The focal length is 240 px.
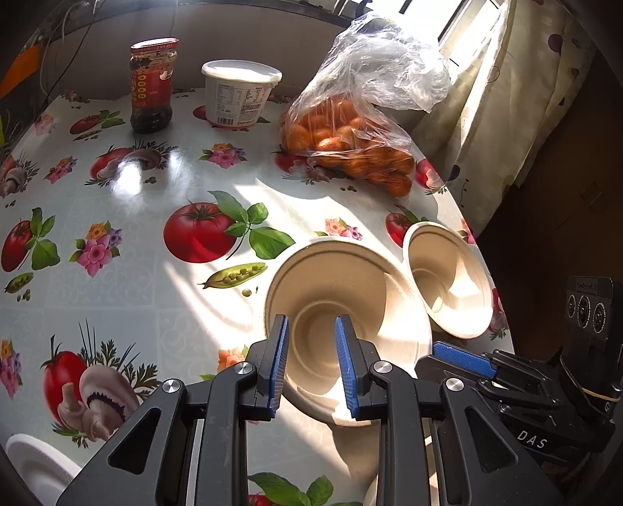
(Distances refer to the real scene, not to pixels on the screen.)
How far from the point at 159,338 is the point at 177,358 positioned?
2.0cm

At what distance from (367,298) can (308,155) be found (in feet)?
0.66

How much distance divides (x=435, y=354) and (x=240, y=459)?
16.6 centimetres

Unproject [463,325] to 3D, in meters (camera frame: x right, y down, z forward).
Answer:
(0.157, 0.066, 0.202)

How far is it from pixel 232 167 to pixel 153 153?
10.9 centimetres

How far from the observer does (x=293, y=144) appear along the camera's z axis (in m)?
0.28

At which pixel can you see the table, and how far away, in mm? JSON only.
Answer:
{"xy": [129, 249], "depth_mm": 164}

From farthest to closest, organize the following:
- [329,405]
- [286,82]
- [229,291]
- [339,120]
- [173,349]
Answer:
[286,82] > [339,120] > [229,291] > [173,349] > [329,405]

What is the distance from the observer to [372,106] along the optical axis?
0.28m

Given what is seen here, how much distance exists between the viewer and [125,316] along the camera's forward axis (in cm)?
13.9

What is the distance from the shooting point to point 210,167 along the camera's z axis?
0.24 m

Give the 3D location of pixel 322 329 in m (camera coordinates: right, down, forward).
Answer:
(0.010, 0.053, 0.184)

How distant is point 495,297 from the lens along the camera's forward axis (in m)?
0.28

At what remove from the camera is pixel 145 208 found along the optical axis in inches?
7.45

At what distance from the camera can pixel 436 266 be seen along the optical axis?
258mm

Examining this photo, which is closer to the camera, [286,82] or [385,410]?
[385,410]

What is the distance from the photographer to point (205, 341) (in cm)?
15.4

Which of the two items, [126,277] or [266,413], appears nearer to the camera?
[266,413]
